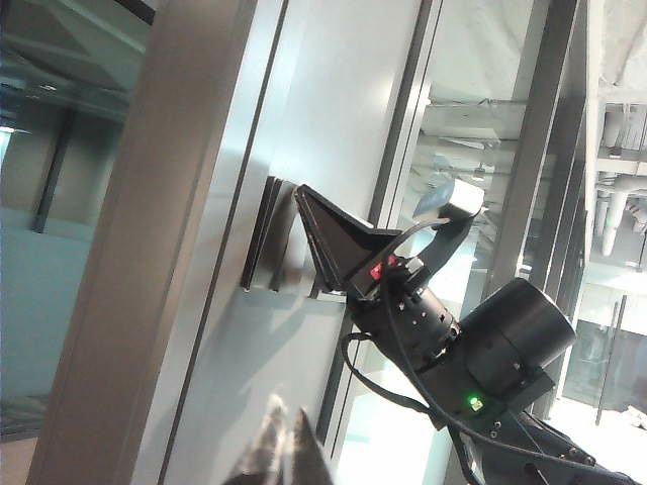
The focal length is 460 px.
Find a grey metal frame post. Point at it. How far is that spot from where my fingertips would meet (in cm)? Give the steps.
Where the fingertips would meet: at (287, 427), depth ~ 9.5 cm
Grey metal frame post: at (147, 229), depth ~ 26.2 cm
Forward = object depth - fingertip depth = 26.2 - 9.5 = 16.7 cm
Right of the fingertips ~ -9.6 cm
Down from the fingertips ~ -4.6 cm
Straight-line distance = sqrt(forward**2 + right**2 + down**2) = sqrt(16.7**2 + (-9.6)**2 + (-4.6)**2) = 19.8 cm
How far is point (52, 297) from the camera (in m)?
2.656
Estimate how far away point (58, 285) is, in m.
2.675
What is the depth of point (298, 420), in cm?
45.5
